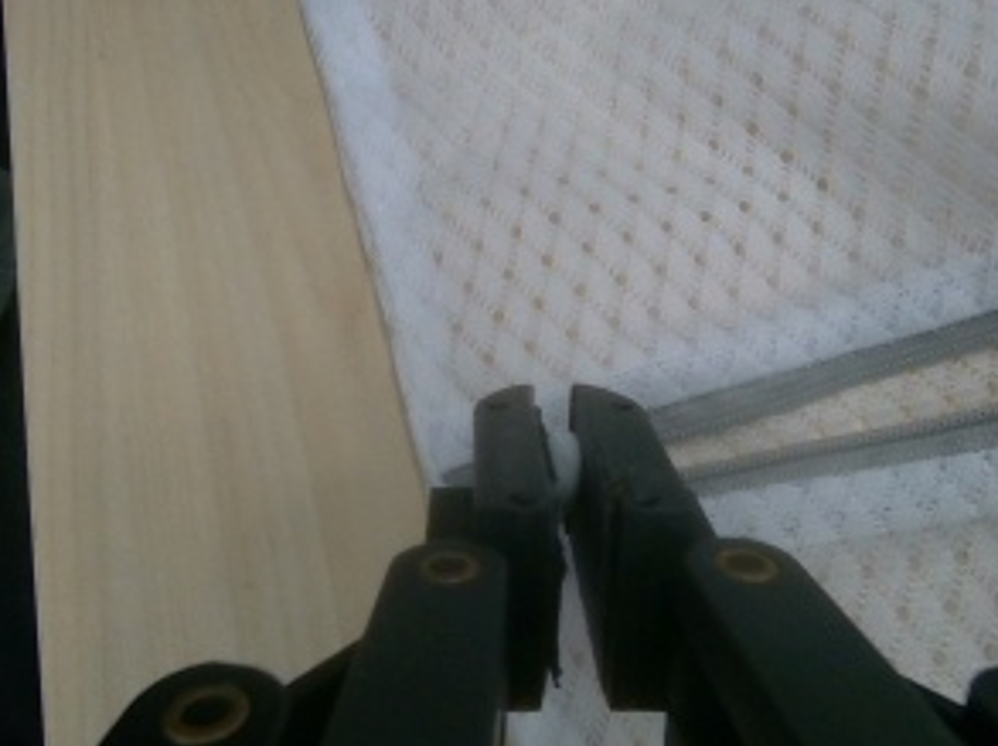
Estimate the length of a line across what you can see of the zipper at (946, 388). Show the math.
Real size ≈ 1.9 cm
Opposite edges: (929, 331), (966, 452)
Size in pixels = √((966 − 929)² + (452 − 331)²) = 127 px
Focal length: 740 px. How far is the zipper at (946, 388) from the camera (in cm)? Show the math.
Distance from the camera = focal length × real size / size in pixels = 740 × 1.9 / 127 = 11.1 cm
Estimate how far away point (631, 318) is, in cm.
12.5
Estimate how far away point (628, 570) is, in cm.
7.1
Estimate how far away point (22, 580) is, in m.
0.188
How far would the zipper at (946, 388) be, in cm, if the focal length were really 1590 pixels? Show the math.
Distance from the camera = focal length × real size / size in pixels = 1590 × 1.9 / 127 = 23.8 cm
